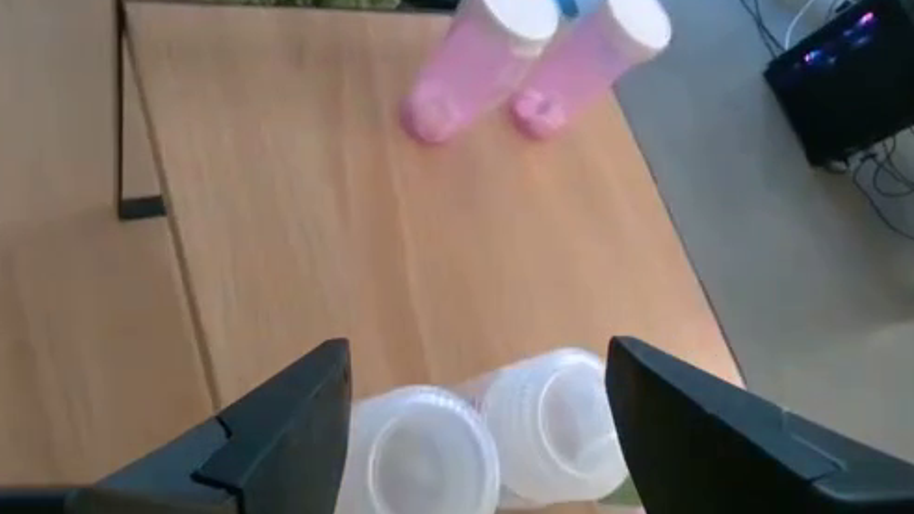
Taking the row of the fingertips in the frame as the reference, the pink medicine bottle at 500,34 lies above it.
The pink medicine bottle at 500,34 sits 9.6 centimetres from the gripper's fingertips.
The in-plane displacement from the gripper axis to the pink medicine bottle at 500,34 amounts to 0.8 centimetres to the right and 5.6 centimetres up.
